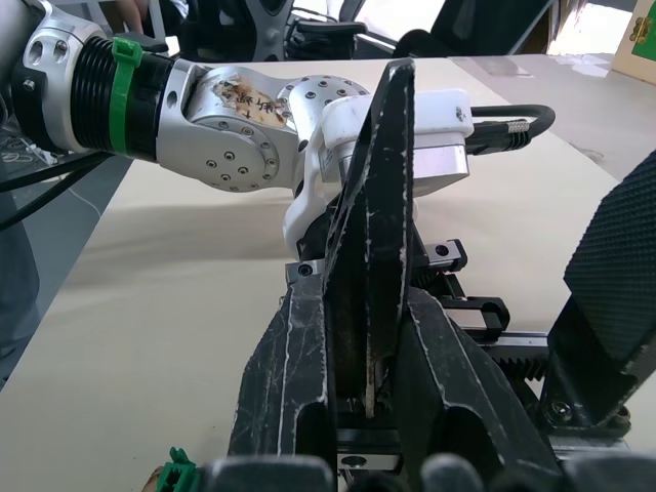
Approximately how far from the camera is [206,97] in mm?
197

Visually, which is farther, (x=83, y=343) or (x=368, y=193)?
(x=83, y=343)

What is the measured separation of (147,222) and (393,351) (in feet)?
0.790

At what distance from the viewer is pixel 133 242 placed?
0.255 metres

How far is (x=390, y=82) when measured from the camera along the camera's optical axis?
0.241 feet

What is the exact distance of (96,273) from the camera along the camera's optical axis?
0.232 m

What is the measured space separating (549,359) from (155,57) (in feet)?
0.671

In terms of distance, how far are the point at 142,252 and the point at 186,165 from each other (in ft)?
0.235

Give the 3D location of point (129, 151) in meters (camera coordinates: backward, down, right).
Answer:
(-0.206, -0.047, -0.102)

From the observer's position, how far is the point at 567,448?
94 millimetres

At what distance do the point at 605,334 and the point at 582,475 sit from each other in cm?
4.9

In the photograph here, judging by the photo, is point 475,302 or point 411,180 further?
point 475,302

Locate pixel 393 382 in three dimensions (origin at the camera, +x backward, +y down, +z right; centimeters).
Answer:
(-7.8, 2.7, 1.2)

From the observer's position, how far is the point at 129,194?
0.300 metres

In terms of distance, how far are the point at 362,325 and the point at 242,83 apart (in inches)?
6.67

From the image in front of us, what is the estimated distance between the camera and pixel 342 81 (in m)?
0.215

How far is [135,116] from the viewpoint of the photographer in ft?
0.629

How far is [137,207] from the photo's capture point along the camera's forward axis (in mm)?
287

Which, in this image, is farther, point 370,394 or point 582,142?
point 582,142

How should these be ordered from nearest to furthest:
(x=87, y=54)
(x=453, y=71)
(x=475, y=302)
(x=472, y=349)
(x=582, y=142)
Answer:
(x=472, y=349) < (x=475, y=302) < (x=87, y=54) < (x=582, y=142) < (x=453, y=71)

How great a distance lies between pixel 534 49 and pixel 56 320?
1.269 m

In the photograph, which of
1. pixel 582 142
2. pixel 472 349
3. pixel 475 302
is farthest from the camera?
pixel 582 142

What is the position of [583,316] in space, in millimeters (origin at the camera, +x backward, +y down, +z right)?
(-93, 17, 59)
